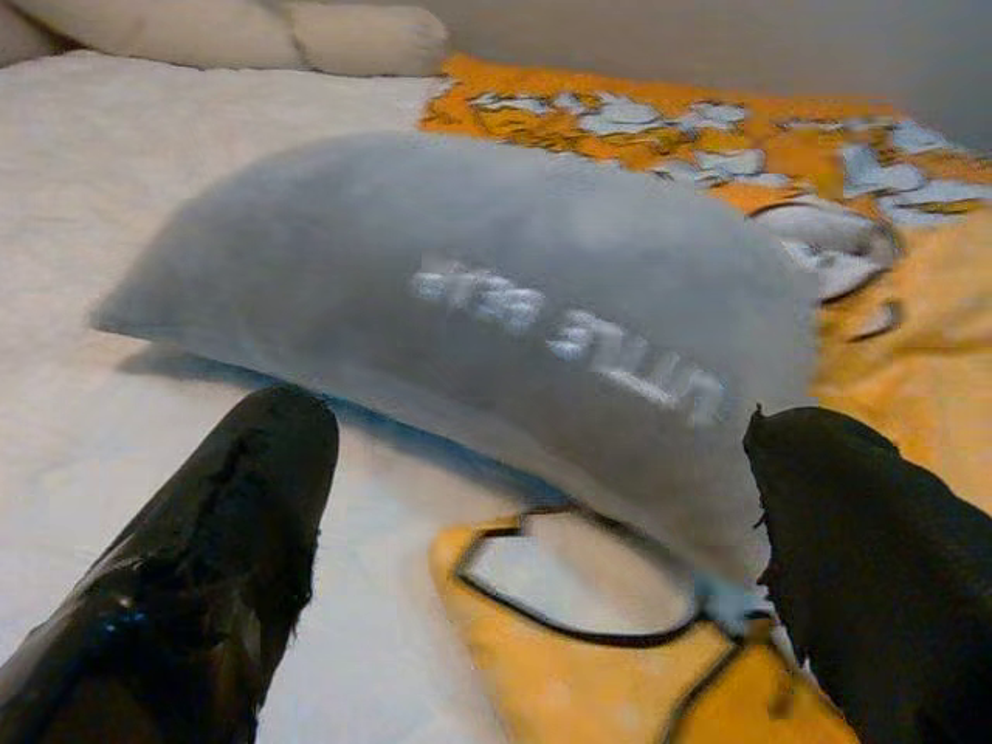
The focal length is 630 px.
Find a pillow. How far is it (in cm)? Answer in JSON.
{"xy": [569, 316], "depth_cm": 29.1}
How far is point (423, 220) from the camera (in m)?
0.324
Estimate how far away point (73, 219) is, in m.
0.602
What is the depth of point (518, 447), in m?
0.314
